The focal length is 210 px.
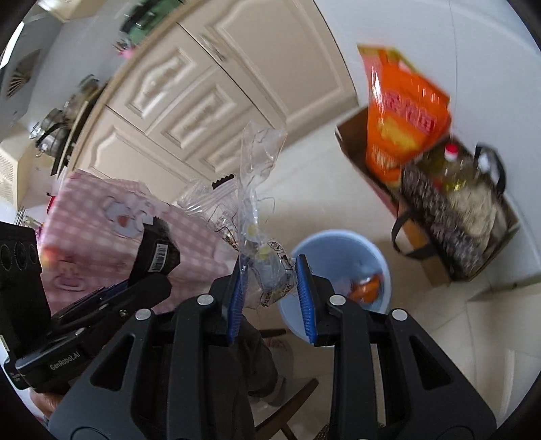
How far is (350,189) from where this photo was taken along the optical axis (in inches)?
29.24

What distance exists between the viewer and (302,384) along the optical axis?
0.521 metres

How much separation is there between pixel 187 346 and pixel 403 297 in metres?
0.661

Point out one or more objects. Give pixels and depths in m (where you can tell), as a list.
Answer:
- oil bottle (456, 176)
- orange bag (402, 112): 0.403 m
- crumpled clear plastic wrapper (248, 214)
- black wrapper (159, 250)

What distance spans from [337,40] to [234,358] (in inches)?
36.66

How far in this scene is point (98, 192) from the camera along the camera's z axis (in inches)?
9.63

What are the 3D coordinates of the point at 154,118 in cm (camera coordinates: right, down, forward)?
(-45.3, -34.7, 66.2)

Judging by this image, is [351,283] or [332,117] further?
[332,117]

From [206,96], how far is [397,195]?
2.286ft

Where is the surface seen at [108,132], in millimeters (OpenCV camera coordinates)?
(-671, -311, 619)

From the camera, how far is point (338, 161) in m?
0.814

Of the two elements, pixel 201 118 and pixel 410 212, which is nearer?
pixel 410 212

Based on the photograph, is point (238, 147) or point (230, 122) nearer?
point (230, 122)

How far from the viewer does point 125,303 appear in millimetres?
91

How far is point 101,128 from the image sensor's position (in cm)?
59.1

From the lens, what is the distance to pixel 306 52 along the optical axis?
1.986ft

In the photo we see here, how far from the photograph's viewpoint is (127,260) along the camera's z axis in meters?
0.224

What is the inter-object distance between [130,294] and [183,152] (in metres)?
0.848
